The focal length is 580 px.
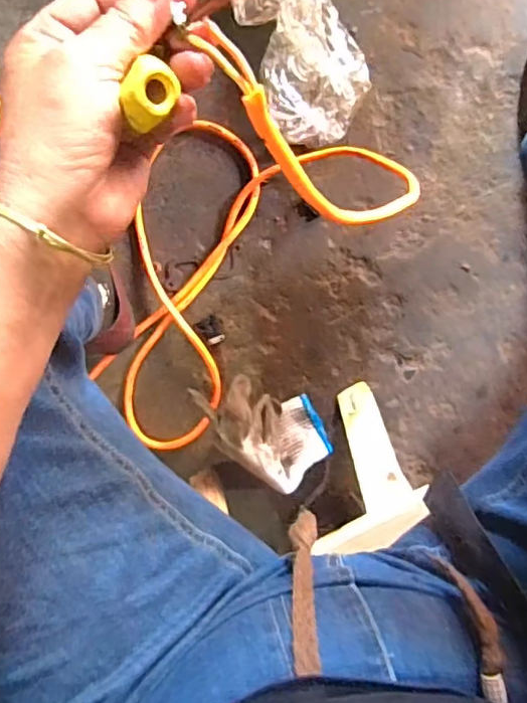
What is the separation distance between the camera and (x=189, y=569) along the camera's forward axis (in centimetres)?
37.8

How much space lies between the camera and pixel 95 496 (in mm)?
334

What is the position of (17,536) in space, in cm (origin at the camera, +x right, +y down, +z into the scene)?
(-12.2, 9.1, 29.2)

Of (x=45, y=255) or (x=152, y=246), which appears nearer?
(x=45, y=255)

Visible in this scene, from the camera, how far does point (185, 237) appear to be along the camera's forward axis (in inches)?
26.89

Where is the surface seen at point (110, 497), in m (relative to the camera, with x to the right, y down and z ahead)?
(-0.089, 0.083, 0.342)

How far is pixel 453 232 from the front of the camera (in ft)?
2.191

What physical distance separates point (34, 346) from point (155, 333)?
18.39 inches

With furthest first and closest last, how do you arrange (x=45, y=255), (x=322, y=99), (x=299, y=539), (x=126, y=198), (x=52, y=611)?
1. (x=322, y=99)
2. (x=299, y=539)
3. (x=52, y=611)
4. (x=126, y=198)
5. (x=45, y=255)

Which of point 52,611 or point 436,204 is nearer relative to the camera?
point 52,611

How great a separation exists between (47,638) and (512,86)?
65.5cm

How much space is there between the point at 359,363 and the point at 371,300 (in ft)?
0.253

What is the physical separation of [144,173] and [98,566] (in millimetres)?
214

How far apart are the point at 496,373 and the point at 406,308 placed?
0.413 ft

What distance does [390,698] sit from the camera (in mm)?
287

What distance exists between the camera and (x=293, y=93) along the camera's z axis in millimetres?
615

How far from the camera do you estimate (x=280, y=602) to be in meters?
0.342

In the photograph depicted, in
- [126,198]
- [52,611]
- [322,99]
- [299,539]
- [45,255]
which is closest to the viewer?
[45,255]

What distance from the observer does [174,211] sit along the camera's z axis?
2.222 feet

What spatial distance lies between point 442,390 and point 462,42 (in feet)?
1.278

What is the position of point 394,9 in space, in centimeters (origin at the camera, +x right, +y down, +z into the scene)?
(14.3, -37.4, 61.7)

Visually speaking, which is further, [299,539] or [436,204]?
[436,204]

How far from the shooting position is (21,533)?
0.965 feet
